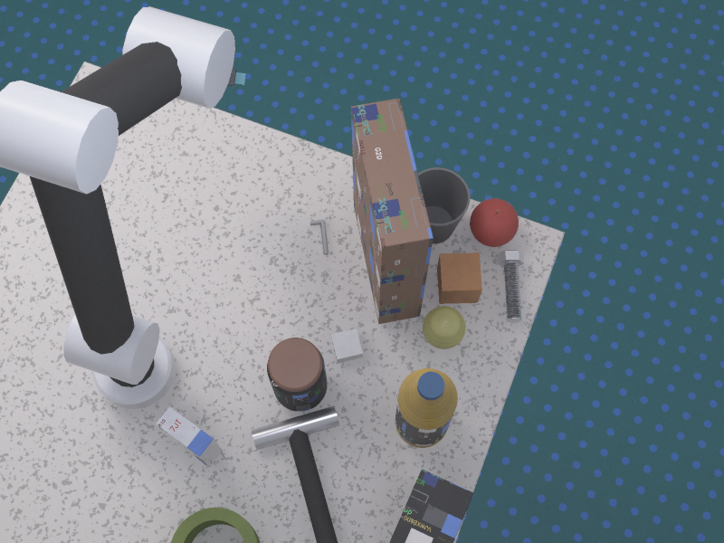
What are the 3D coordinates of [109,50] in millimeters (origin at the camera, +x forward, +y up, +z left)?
(2563, 586, 667)

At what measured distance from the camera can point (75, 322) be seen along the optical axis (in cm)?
112.7

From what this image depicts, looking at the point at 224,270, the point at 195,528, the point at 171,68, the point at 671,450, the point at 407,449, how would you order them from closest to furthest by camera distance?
the point at 171,68
the point at 195,528
the point at 407,449
the point at 224,270
the point at 671,450

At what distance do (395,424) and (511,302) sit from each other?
0.225 metres

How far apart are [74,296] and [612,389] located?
4.976ft

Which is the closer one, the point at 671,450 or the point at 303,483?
the point at 303,483

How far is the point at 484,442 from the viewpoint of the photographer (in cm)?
124.9

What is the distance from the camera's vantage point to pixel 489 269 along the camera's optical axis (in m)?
1.333

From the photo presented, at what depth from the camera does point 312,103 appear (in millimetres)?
2504

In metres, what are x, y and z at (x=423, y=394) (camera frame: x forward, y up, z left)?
(1.073, -0.136, -0.069)

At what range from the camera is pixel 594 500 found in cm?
214.5

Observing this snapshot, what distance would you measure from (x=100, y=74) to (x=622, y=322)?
5.513ft

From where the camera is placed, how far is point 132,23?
923 millimetres

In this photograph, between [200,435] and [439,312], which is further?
[439,312]

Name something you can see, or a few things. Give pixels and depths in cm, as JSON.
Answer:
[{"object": "box", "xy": [390, 210], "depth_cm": 106.3}, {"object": "block", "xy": [347, 346], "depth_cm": 127.6}]

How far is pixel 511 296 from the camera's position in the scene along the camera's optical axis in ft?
4.251

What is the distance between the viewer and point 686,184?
2.419 metres

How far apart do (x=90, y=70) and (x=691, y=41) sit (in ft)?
5.671
